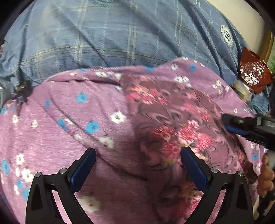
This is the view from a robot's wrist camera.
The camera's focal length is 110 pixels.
1. What depth would a depth sensor at the camera report for the purple spread at (51, 138)?
0.118 meters.
2. Which one is closer to the lens, the small mauve garment at (165, 110) or pixel (132, 52), in this image?
The small mauve garment at (165, 110).
3. I'd like to know the distance between the purple spread at (51, 138) and pixel (132, 52).
0.272 meters.
